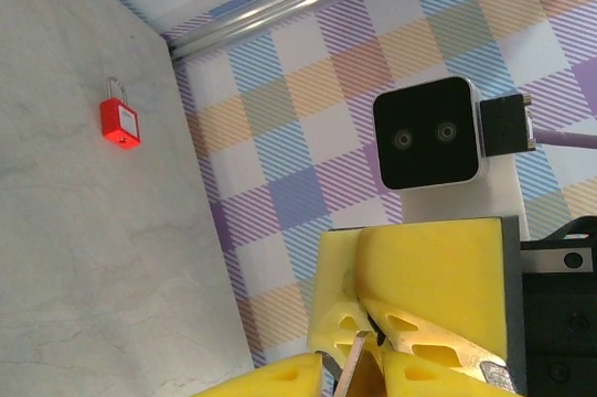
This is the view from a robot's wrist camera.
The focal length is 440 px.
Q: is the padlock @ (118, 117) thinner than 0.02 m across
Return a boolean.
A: False
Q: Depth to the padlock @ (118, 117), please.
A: I'd say 47.7 cm.
